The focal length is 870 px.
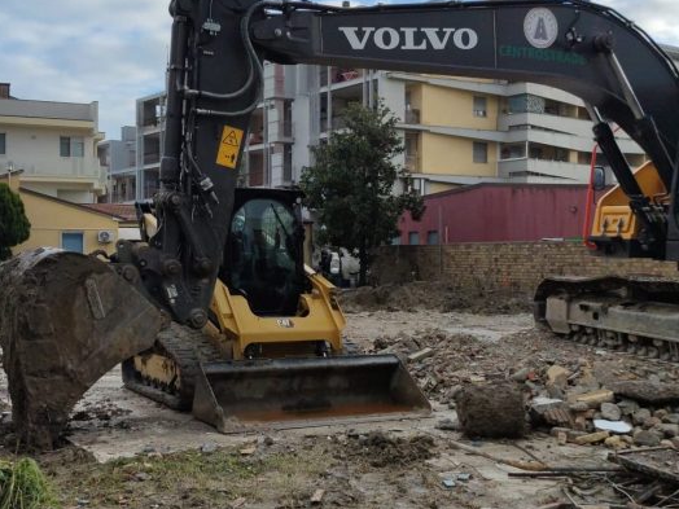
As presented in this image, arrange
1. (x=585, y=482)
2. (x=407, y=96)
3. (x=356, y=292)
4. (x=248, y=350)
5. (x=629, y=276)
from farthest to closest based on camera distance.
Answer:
(x=407, y=96), (x=356, y=292), (x=629, y=276), (x=248, y=350), (x=585, y=482)

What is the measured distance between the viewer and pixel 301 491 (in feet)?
17.0

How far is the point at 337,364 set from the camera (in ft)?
24.2

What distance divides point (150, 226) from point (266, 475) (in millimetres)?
3705

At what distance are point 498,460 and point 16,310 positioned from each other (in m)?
3.46

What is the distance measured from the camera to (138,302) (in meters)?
6.20

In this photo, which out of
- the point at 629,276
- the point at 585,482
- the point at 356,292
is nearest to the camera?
the point at 585,482

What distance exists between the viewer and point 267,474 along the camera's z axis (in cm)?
555

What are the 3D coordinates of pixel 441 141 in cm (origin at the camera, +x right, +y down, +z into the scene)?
(485, -540, 4202)

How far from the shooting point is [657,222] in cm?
943

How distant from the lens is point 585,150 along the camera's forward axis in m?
48.6

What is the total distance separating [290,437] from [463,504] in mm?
1892

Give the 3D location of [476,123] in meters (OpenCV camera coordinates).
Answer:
(6.80, -6.55, 43.98)

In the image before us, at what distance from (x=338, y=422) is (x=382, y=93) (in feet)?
111

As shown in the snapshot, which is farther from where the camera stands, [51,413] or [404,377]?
[404,377]

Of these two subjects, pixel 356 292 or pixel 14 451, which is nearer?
pixel 14 451

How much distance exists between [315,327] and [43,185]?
3817 centimetres

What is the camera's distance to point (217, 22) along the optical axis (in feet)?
22.4

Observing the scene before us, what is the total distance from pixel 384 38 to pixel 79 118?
3922 centimetres

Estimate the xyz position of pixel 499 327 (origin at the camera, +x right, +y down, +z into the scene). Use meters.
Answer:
(2.99, 1.36, 16.52)

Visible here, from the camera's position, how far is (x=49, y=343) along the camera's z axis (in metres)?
5.78

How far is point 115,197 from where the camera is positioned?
2679 inches

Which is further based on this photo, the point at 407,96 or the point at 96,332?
the point at 407,96
